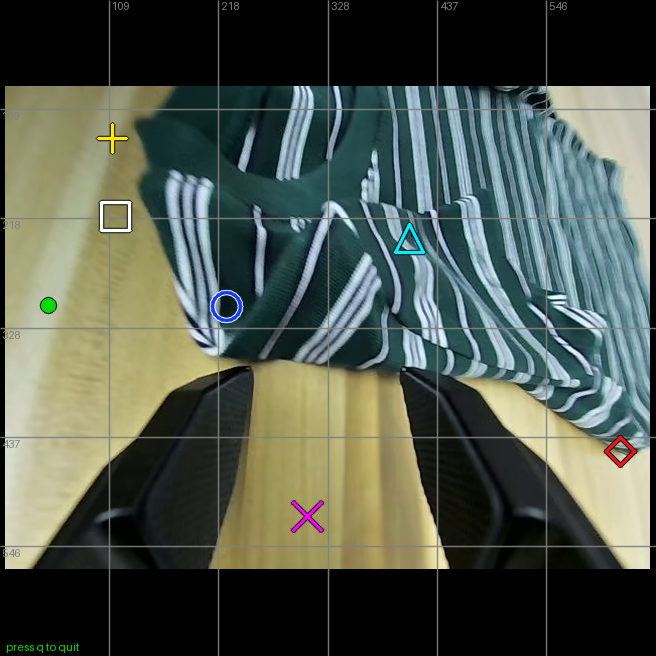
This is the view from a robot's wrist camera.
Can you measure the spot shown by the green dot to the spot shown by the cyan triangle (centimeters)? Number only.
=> 14.0
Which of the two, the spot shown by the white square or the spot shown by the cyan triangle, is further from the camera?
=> spot shown by the cyan triangle
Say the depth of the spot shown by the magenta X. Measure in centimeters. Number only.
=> 10.7
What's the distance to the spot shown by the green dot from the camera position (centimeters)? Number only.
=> 9.0
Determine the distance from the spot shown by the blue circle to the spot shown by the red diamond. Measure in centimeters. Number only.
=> 23.7
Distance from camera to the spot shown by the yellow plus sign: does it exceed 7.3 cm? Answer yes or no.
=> Yes.
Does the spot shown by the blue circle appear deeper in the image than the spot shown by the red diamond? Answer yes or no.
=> No.
